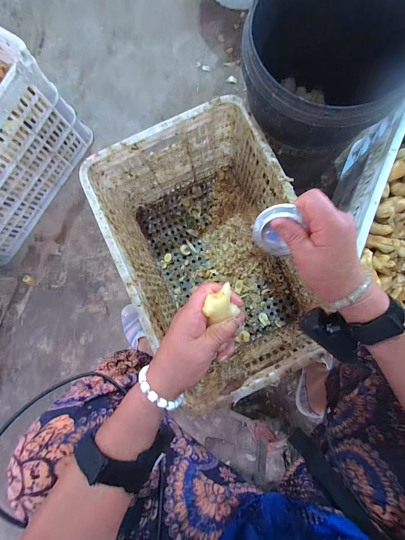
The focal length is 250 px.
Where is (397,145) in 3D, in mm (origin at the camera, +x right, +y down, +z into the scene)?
(363, -231, 437)

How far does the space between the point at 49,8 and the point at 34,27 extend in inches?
3.28

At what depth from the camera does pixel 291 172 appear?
1.866ft

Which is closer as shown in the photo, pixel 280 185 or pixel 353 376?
pixel 353 376

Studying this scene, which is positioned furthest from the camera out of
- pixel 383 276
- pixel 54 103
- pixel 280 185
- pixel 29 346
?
pixel 29 346

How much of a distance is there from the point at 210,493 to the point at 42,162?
0.836 meters

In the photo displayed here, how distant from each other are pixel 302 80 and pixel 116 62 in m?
0.603

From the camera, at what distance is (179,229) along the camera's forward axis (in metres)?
0.749

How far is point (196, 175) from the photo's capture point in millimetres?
704

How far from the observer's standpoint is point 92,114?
820mm

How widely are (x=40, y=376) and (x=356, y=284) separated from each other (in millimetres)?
844

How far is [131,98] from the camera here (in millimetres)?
810

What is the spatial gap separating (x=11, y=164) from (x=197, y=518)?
0.802m

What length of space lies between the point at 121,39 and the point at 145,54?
0.103m

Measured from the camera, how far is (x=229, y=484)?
1.307ft

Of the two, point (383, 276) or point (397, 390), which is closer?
point (397, 390)

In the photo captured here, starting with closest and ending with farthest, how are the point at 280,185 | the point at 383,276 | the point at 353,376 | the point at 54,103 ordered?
the point at 353,376, the point at 280,185, the point at 383,276, the point at 54,103

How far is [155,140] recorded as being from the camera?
50.6 centimetres

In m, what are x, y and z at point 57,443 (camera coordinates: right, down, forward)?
(-0.161, 0.194, 0.292)

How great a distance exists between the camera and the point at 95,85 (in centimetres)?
82.9

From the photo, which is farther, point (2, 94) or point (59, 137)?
point (59, 137)

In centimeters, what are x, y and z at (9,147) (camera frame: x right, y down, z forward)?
(-44.8, -28.9, 60.6)

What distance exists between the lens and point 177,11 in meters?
0.808
